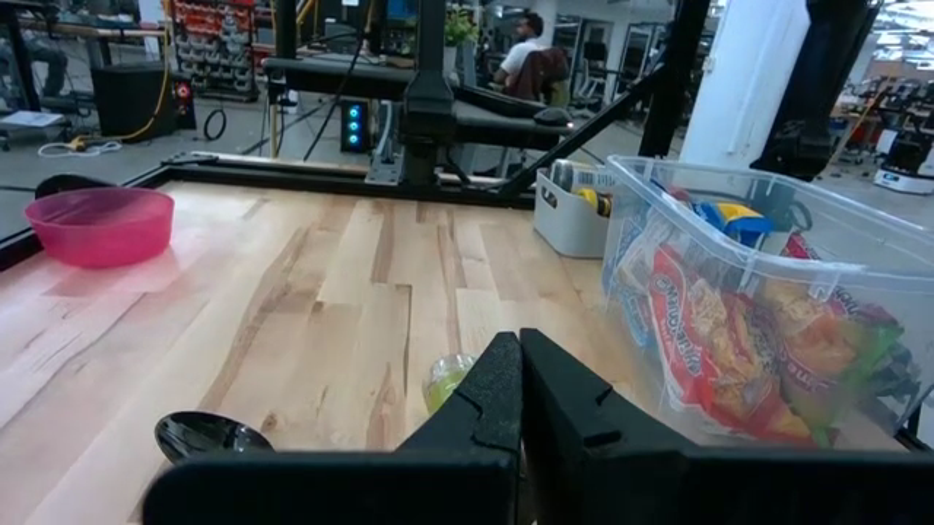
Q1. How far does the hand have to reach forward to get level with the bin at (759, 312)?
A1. Around 15.4 centimetres to go.

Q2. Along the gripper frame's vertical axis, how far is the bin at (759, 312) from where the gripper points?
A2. Go 6.4 centimetres down.

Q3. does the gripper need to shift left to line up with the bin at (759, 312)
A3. no

